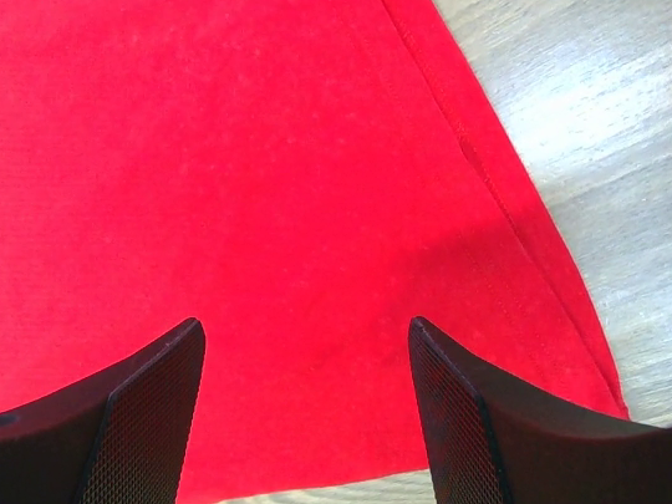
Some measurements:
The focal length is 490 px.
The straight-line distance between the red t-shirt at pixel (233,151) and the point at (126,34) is 8.7 centimetres.
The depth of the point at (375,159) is 22.0 centimetres.
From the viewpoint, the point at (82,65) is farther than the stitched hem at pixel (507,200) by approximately 6.1 centimetres.
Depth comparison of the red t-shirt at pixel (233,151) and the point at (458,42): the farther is the red t-shirt at pixel (233,151).
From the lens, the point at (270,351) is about 25.0 centimetres away.
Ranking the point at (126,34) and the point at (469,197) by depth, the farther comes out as the point at (126,34).
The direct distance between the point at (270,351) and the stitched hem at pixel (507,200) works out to 13.5 centimetres.
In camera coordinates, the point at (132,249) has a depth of 27.0 centimetres.
